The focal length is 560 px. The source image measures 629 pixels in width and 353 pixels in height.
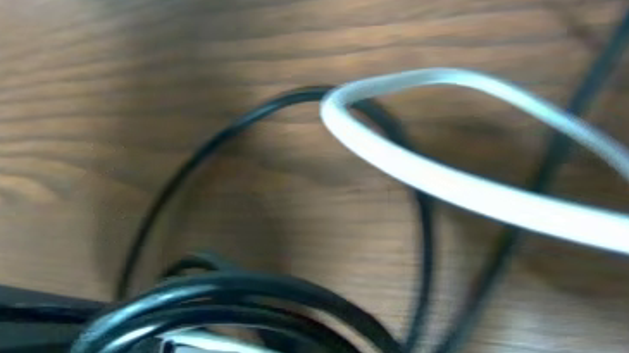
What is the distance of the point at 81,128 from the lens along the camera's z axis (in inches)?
11.26

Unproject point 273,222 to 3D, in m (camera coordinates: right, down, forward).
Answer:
(-0.016, 0.017, 0.206)

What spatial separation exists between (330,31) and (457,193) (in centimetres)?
7.8

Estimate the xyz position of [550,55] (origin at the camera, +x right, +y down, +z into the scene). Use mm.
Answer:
(66, -33, 162)

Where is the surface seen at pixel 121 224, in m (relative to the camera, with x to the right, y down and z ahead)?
(-0.090, 0.023, 0.256)

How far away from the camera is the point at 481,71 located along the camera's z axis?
0.566 ft

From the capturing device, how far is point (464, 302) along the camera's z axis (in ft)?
0.534

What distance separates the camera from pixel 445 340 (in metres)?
0.164

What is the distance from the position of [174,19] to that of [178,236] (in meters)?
0.099

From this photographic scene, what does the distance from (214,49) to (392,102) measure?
9.0cm

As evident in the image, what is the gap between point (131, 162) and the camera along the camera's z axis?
0.849ft

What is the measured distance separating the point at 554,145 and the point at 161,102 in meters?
0.168

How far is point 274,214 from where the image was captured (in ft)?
0.678

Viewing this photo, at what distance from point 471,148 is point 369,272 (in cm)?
5.0

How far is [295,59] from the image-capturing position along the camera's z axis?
0.214m

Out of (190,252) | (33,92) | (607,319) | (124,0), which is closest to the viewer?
(607,319)

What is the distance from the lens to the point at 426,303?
0.169 metres

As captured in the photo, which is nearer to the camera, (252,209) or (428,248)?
(428,248)

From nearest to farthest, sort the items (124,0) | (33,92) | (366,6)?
(366,6) → (124,0) → (33,92)

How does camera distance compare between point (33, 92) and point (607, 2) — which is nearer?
point (607, 2)

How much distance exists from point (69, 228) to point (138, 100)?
0.252 feet

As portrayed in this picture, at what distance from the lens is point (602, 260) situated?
0.478ft

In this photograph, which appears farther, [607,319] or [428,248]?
[428,248]
